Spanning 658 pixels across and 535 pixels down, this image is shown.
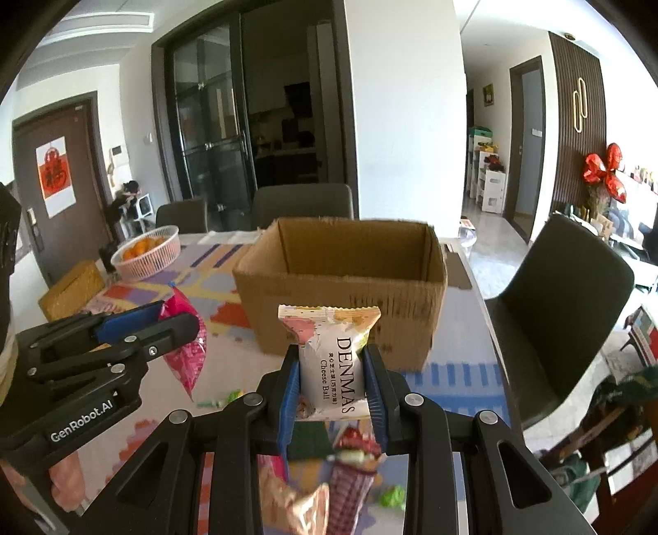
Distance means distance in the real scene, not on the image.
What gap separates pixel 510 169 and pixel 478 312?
331.0 cm

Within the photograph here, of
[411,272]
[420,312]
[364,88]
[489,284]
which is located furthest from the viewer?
[489,284]

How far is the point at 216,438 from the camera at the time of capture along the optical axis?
60mm

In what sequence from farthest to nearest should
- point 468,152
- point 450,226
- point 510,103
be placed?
1. point 468,152
2. point 510,103
3. point 450,226

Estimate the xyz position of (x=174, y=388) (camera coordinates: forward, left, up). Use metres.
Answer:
(0.301, 0.236, -0.157)

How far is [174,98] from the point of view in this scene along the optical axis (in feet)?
4.27

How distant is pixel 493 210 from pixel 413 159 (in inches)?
99.44

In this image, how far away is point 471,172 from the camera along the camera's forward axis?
3.31 metres

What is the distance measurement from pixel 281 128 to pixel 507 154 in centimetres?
319.6

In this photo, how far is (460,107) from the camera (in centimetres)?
95.1

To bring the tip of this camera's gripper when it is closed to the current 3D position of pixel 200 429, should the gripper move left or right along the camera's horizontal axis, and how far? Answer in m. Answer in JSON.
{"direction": "left", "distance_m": 0.042}

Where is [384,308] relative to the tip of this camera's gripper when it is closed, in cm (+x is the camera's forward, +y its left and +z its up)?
(12.0, -5.1, 1.2)

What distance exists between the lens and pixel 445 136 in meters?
1.07

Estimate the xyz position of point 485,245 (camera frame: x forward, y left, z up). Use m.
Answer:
(2.180, -1.525, 0.378)

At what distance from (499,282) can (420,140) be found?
1245mm

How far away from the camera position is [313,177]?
3.26m

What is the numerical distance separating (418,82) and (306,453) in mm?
1473

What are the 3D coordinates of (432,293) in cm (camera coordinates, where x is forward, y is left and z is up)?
(22.5, -9.3, -0.9)

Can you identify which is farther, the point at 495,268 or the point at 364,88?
the point at 495,268

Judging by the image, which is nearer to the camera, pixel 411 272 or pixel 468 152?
pixel 411 272

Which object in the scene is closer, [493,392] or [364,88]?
[493,392]

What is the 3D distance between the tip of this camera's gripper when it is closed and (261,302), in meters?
0.18

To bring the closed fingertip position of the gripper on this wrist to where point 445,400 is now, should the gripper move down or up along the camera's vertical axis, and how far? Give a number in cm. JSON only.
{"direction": "down", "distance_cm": 10.9}

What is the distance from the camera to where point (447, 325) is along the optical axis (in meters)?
0.38

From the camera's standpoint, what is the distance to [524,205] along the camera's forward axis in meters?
2.52

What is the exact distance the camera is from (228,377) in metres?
0.32

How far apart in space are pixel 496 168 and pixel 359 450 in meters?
3.75
